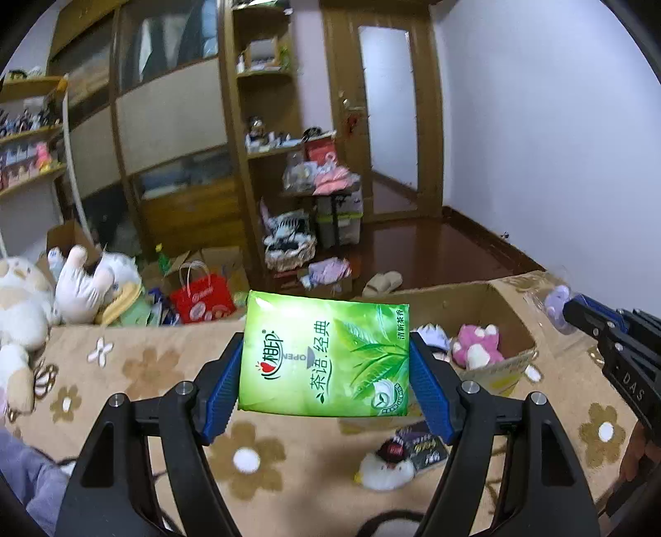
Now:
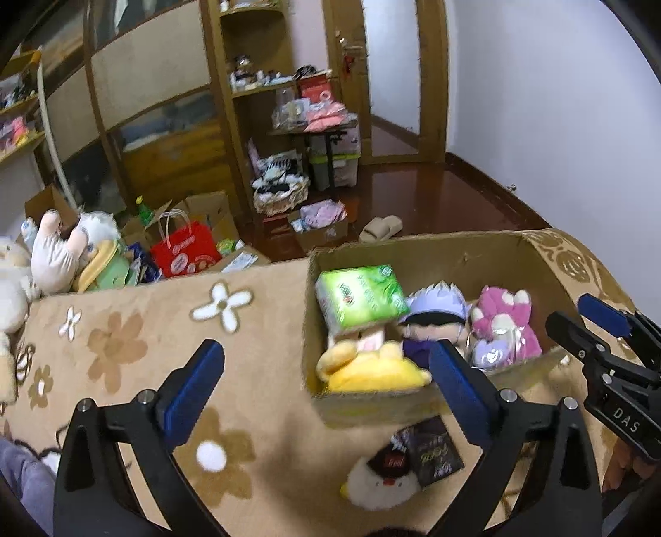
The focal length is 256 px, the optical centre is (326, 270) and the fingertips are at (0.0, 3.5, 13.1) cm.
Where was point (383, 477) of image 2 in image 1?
[387, 462]
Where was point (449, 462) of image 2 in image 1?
[437, 452]
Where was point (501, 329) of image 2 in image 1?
[475, 356]
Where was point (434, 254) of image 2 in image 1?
[421, 303]
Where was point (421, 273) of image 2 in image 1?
[413, 317]
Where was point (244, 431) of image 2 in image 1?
[276, 438]
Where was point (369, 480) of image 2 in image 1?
[376, 465]
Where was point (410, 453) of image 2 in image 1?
[406, 445]
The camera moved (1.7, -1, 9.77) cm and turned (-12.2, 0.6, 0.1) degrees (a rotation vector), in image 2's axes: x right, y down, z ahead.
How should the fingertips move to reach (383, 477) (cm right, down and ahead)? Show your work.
In image 1: (387, 462)
Lens distortion: noticeable, but triangulation still works here
Without the rotation = (387, 462) rotated by (12.2, -0.6, -0.1) degrees = (377, 387)
Shift in y = 387 − 477 = -90 px
Pixels from centre = 387 − 270 = 117 px
Depth = (focal length × move down − pixels from centre × move ahead) / shift = (256 × (-1) − 117 × 9.77) / (-90) = (-256 − 1143.09) / (-90) = -1399.09 / (-90) = 15.5 cm
Right of the camera ≈ 4.7 cm
Down from the camera ≈ 17.2 cm
Offset = (right, down, depth) − fingertips = (4.7, 17.2, 15.5) − (0.0, 3.5, 13.1) = (4.7, 13.7, 2.4) cm
Would the fingertips close on that exact spot? no
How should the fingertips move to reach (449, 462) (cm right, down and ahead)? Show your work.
In image 1: (437, 452)
Lens distortion: noticeable, but triangulation still works here
Without the rotation = (437, 452) rotated by (12.2, -0.6, -0.1) degrees = (422, 379)
Shift in y = 379 − 462 = -83 px
Pixels from centre = 379 − 270 = 109 px
Depth = (focal length × move down − pixels from centre × move ahead) / shift = (256 × (-1) − 109 × 9.77) / (-83) = (-256 − 1064.93) / (-83) = -1320.93 / (-83) = 15.9 cm
Right of the camera ≈ 10.9 cm
Down from the camera ≈ 17.1 cm
Offset = (right, down, depth) − fingertips = (10.9, 17.1, 15.9) − (0.0, 3.5, 13.1) = (10.9, 13.6, 2.8) cm
Would the fingertips close on that exact spot? no
